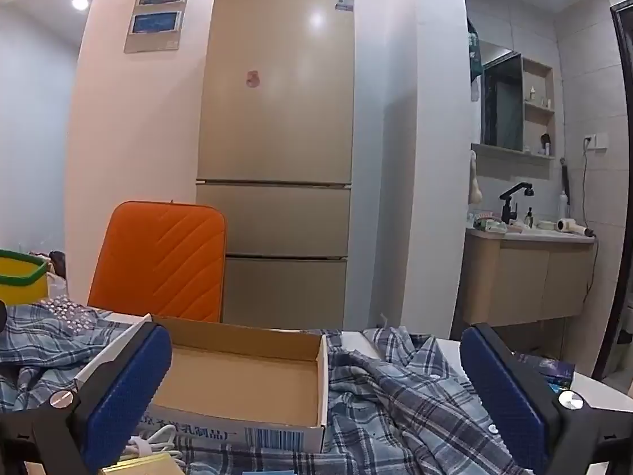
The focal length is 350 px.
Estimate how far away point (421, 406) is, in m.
0.286
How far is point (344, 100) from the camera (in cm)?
112.9
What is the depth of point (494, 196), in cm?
173.2
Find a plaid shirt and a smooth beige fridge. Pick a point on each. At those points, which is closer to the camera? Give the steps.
Plaid shirt: pixel (409, 426), depth: about 28.4 cm
Smooth beige fridge: pixel (277, 116), depth: about 111.1 cm
Comparison: 28.4 < 111.1
Closer: plaid shirt
